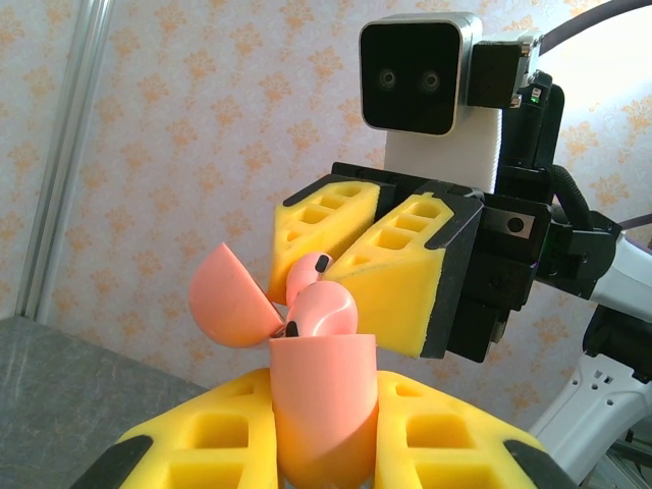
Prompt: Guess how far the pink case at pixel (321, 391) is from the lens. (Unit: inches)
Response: Looking through the camera, the pink case at pixel (321, 391) is about 2.6 inches away.

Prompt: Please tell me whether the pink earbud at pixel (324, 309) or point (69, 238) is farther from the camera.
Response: Given the pink earbud at pixel (324, 309) and point (69, 238), the farther one from the lens is point (69, 238).

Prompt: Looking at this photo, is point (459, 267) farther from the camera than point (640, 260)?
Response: no

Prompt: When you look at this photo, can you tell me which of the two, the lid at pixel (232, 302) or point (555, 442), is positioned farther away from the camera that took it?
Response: Comparing the lid at pixel (232, 302) with point (555, 442), the object at greater depth is point (555, 442).

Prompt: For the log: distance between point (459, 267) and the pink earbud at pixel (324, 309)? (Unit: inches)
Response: Taking depth into account, point (459, 267) and the pink earbud at pixel (324, 309) are 2.7 inches apart.

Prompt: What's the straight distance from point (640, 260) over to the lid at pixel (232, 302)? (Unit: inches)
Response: The direct distance between point (640, 260) and the lid at pixel (232, 302) works out to 14.0 inches.

